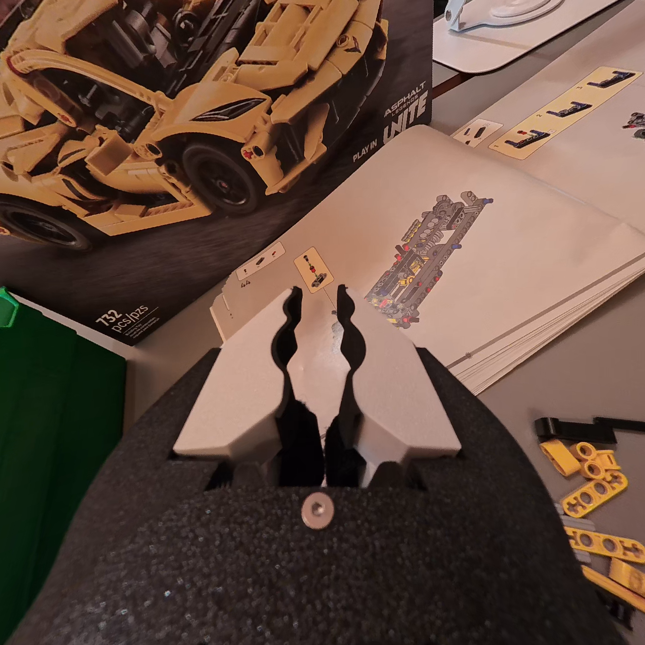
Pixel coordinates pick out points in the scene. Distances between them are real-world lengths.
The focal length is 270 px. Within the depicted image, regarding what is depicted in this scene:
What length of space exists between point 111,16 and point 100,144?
0.061 m

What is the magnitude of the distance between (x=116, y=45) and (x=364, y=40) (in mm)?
165

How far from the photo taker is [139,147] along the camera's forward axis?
0.568ft

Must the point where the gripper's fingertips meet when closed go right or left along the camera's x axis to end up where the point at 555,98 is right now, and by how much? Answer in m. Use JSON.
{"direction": "right", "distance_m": 0.210}

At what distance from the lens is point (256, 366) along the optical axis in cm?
8.8

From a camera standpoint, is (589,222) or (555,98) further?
(555,98)

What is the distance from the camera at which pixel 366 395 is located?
0.254 feet

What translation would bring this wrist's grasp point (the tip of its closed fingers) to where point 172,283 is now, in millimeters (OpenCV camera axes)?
(-136, -21, 92)

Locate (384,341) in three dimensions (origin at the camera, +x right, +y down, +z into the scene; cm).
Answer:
(2.3, 0.7, 9.9)

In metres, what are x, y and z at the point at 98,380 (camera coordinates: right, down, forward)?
(-0.183, 0.047, 0.221)

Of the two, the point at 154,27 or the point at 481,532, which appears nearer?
the point at 481,532

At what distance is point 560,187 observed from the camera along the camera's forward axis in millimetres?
201

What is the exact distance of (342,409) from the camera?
15.6 centimetres

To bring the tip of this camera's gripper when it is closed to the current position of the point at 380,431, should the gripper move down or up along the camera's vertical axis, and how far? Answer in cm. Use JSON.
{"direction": "down", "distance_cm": 4.2}

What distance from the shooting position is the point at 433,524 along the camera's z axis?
48 millimetres

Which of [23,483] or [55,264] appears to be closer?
[23,483]

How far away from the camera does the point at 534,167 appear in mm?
215

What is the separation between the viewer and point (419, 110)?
0.265m

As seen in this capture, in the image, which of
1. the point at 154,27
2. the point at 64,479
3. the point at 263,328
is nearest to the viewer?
the point at 263,328

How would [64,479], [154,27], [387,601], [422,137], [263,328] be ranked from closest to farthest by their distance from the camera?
[387,601]
[263,328]
[154,27]
[64,479]
[422,137]

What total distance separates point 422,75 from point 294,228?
177 mm

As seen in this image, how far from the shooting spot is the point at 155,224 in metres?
0.206

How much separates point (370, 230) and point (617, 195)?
6.59 inches

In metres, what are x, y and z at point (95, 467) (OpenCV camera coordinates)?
(-0.160, 0.102, 0.191)

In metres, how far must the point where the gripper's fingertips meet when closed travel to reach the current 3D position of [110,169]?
0.160

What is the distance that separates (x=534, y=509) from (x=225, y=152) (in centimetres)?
24.7

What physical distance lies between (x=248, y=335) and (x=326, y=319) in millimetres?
116
